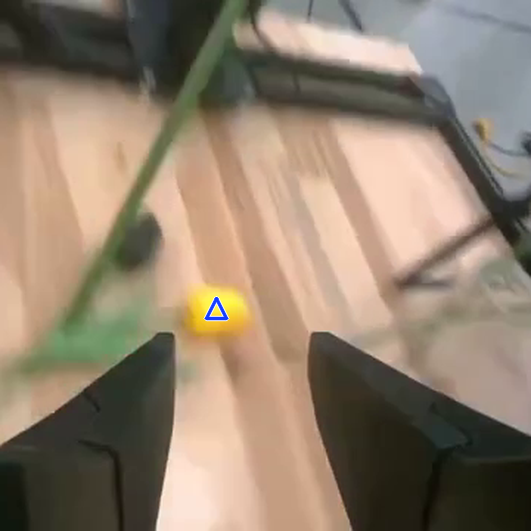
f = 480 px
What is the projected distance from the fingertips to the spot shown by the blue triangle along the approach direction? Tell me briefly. 8.1 inches from the fingertips.
